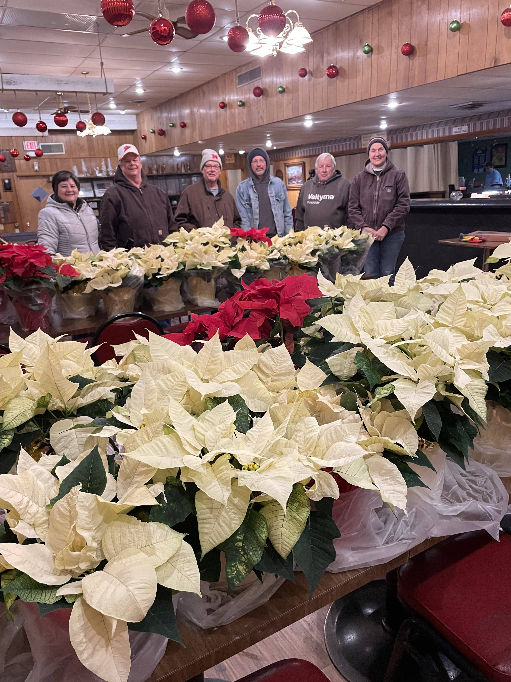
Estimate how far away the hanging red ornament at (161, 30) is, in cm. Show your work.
Edges: (161, 16), (161, 45)
True size ≈ 17.4 cm
Apparent size = 45 − 16 = 29 px
Focal length ≈ 500 px
Distance from the camera = focal length × true size ÷ apparent size = 500 × 17.4 ÷ 29 = 300.0 cm
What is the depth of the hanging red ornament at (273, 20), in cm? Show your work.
Edges: (272, 0), (272, 36)
True size ≈ 22.2 cm
Apparent size = 36 − 0 = 36 px
Distance from the camera = focal length × true size ÷ apparent size = 500 × 22.2 ÷ 36 = 308.3 cm
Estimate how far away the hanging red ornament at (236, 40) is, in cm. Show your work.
Edges: (237, 25), (237, 52)
True size ≈ 17.8 cm
Apparent size = 52 − 25 = 27 px
Distance from the camera = focal length × true size ÷ apparent size = 500 × 17.8 ÷ 27 = 329.6 cm
